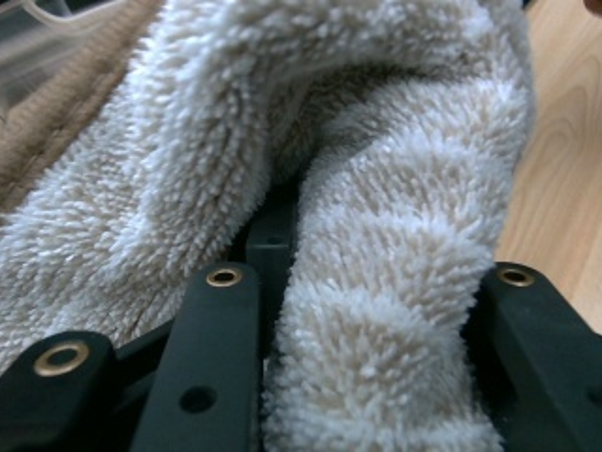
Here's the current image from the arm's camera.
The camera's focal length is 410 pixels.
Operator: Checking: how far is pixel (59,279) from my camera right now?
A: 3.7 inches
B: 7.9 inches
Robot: A
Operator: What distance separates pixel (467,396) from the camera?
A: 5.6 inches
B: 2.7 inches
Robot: B
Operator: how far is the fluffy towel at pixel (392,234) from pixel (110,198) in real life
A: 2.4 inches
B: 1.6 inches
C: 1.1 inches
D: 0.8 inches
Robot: A
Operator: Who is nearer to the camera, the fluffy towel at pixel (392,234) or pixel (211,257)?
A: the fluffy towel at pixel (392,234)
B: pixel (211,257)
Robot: A
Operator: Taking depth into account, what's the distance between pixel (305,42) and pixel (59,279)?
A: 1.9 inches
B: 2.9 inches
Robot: B
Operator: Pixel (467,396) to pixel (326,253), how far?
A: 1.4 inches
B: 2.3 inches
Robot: A
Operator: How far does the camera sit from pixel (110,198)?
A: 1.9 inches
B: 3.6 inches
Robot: B
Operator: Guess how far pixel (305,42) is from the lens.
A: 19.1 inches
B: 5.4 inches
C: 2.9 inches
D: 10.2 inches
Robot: C
